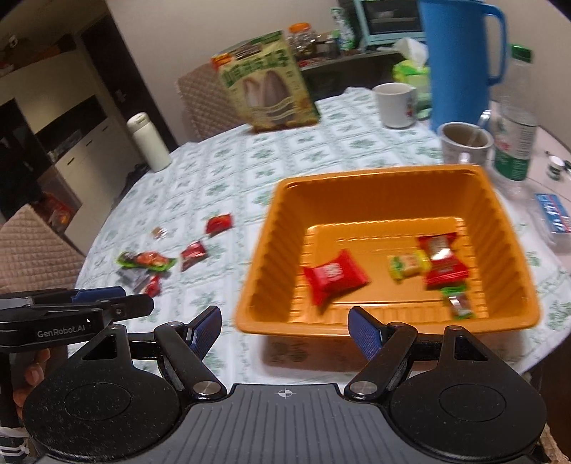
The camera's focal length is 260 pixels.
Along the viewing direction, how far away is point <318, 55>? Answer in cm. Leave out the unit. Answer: 100.4
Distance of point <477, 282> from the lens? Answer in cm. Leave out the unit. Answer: 23.6
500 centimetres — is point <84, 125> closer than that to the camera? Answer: yes
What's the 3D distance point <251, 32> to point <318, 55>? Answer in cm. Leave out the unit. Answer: 41.8
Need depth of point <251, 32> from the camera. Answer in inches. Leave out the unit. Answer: 42.0
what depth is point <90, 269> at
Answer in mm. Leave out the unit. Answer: 497
